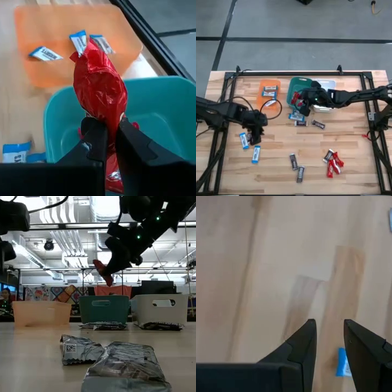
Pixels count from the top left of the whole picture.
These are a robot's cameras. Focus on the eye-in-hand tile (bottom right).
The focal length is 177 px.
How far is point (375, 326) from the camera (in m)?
0.233
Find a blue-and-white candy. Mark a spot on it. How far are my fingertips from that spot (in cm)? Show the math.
Where the fingertips would meet: pixel (330, 326), depth ≈ 11.0 cm
Blue-and-white candy: pixel (343, 363), depth ≈ 21.3 cm
Ahead = object depth − fingertip depth = 21.3 − 11.0 = 10.3 cm
Right of the fingertips ≈ 2.5 cm
Down from the fingertips ≈ 6.3 cm
Straight-line distance = √(ahead² + right² + down²) = √(10.3² + 2.5² + 6.3²) = 12.3 cm
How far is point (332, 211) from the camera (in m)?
0.224
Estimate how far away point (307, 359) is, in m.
0.067
